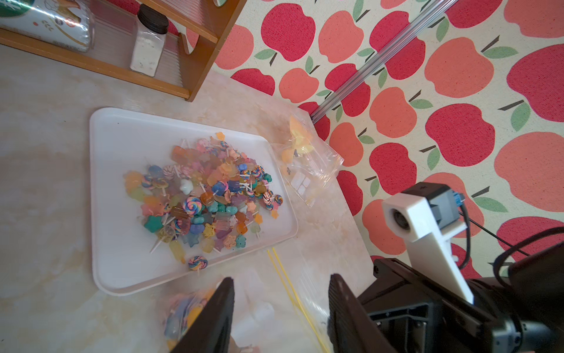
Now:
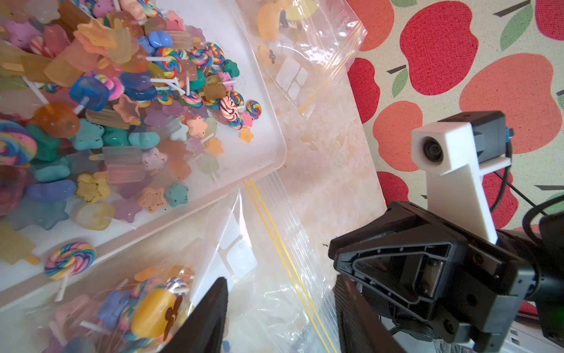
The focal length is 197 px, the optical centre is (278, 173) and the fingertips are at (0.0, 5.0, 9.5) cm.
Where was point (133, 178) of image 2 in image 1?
[224, 228]
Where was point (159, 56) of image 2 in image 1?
[242, 174]
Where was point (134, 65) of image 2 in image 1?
[235, 178]
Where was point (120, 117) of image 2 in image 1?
[225, 199]
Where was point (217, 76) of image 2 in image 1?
[261, 181]
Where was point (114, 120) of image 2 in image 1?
[222, 200]
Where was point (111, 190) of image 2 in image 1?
[215, 233]
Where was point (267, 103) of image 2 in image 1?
[286, 197]
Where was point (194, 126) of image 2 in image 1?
[250, 206]
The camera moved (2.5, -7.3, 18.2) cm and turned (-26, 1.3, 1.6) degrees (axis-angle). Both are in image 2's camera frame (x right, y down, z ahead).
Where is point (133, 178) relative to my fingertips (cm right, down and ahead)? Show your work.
In image 1: (224, 228)
Lens distortion: small
Without the rotation = (224, 228) rotated by (26, -1.3, -1.6) degrees = (221, 138)
Shift in x = 221 − 133 = 88 px
Pixels from centre = 221 − 278 = -57 px
Depth = (focal length × move right − pixels from centre × move ahead) ÷ shift = (197 × 2.5 − (-57) × 18.2) ÷ 88 = (492.5 − (-1037.4)) ÷ 88 = 1529.9 ÷ 88 = 17.4 cm
Right of the camera = (x − centre x) × depth ÷ focal length = (133 − 278) × 17.4 ÷ 197 = -12.8 cm
Down from the camera = (y − centre y) × depth ÷ focal length = (178 − 173) × 17.4 ÷ 197 = 0.4 cm
From the fingertips = (right, down, depth) − fingertips = (-12.8, 0.4, 17.4) − (0.0, 5.0, 9.5) = (-12.8, -4.6, 7.9) cm
Between the fingers? no
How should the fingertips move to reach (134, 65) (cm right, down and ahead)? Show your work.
In image 1: (235, 178)
Lens distortion: small
Without the rotation = (235, 178) rotated by (26, -1.3, -1.6) degrees = (225, 84)
Shift in x = 225 − 134 = 91 px
Pixels from centre = 225 − 278 = -53 px
Depth = (focal length × move right − pixels from centre × move ahead) ÷ shift = (197 × 2.5 − (-53) × 18.2) ÷ 91 = (492.5 − (-964.6)) ÷ 91 = 1457.1 ÷ 91 = 16.0 cm
Right of the camera ≈ -11.7 cm
Down from the camera ≈ -8.2 cm
From the fingertips = (right, down, depth) − fingertips = (-11.7, -8.2, 16.0) − (0.0, 5.0, 9.5) = (-11.7, -13.2, 6.5) cm
Between the fingers? no
